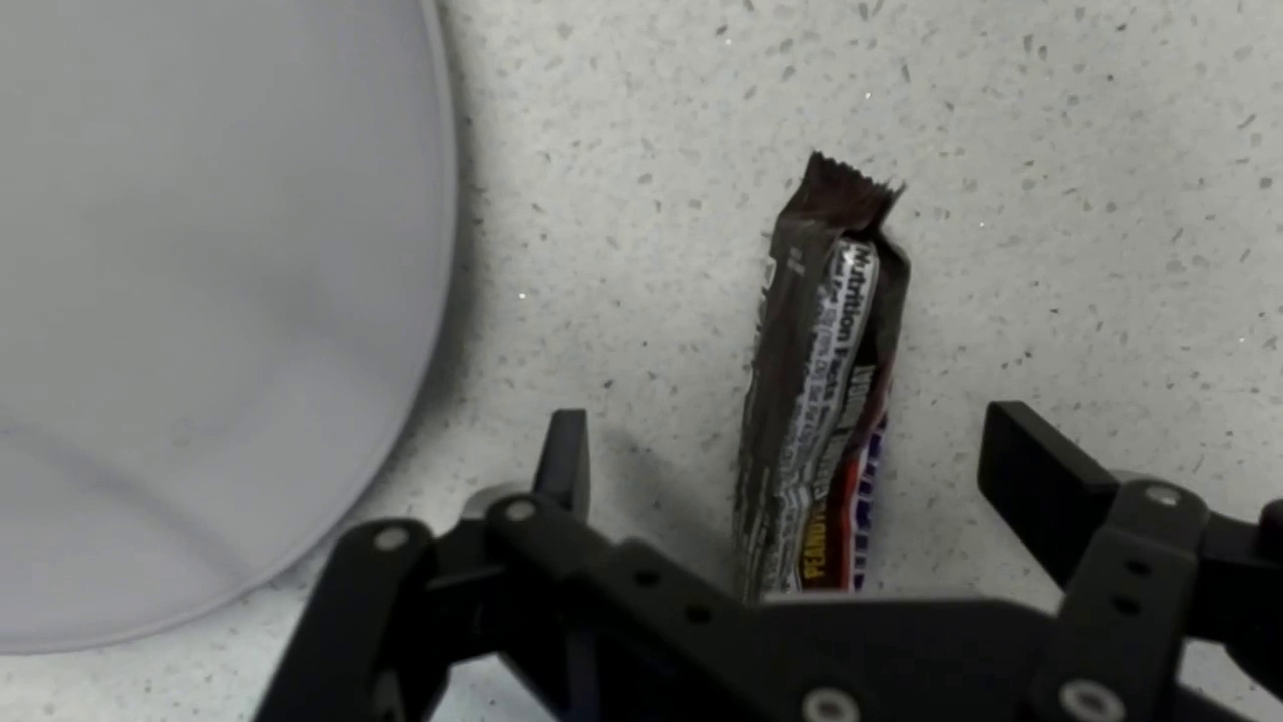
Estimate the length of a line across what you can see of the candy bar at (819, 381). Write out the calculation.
Physical size: about 3.0 cm
Edges: (751, 371), (889, 392)
Size in pixels = sqrt((889 - 751)^2 + (392 - 371)^2) = 140 px
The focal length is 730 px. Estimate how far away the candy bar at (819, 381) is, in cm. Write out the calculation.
Distance = focal length * physical size / size in pixels = 730 * 3.0 / 140 = 15.6 cm
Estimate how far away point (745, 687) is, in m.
0.071
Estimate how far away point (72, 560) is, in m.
0.193
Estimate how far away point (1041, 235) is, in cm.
16.7
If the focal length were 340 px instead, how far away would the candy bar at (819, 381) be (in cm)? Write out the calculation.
Distance = focal length * physical size / size in pixels = 340 * 3.0 / 140 = 7.3 cm
